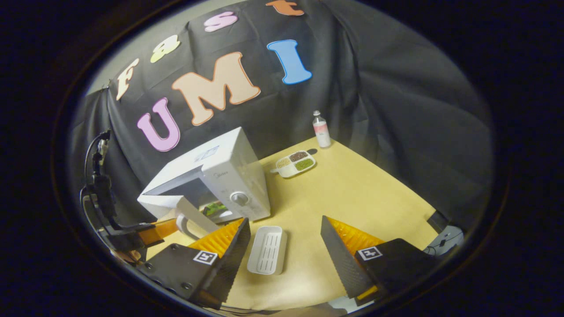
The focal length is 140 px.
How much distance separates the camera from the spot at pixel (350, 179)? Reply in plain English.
Looking through the camera, the spot at pixel (350, 179) is about 0.415 m away.
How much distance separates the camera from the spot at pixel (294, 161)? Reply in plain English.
Looking through the camera, the spot at pixel (294, 161) is about 0.605 m away.
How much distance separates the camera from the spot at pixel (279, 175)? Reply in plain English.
Looking through the camera, the spot at pixel (279, 175) is about 0.574 m away.
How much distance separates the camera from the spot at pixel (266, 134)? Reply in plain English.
Looking through the camera, the spot at pixel (266, 134) is about 0.693 m away.
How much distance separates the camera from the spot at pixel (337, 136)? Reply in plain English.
Looking through the camera, the spot at pixel (337, 136) is about 0.782 m away.
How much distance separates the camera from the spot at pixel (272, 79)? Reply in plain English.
Looking through the camera, the spot at pixel (272, 79) is about 0.546 m away.
